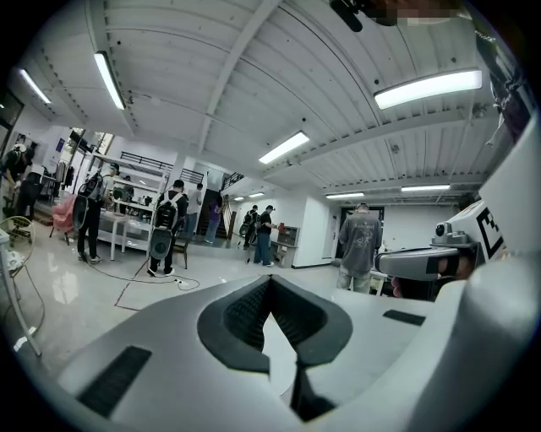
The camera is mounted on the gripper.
### Tell me the distance from the viewpoint to the spot at pixel (348, 147).
Approximately 179 centimeters

### From where this photo was taken, how far away is the spot at pixel (297, 171)?
Approximately 354 centimeters

### For this image, determine the depth of the spot at pixel (176, 268).
Approximately 199 centimeters

### Tell me the distance from the viewpoint to the spot at pixel (195, 164).
Approximately 692 centimeters

### Depth reading at the spot at pixel (218, 157)?
Approximately 333 centimeters

### Of the two, the spot at pixel (353, 149) and the spot at pixel (318, 237), which one is farther back?
The spot at pixel (318, 237)

